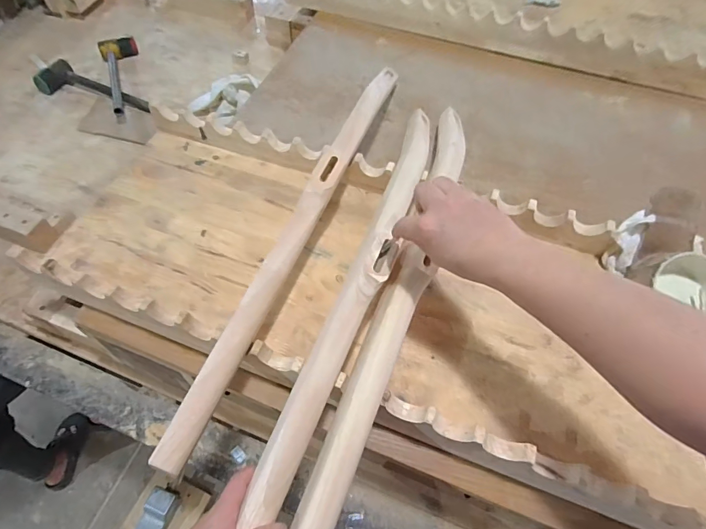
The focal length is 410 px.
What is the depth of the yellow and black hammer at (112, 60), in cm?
107.1
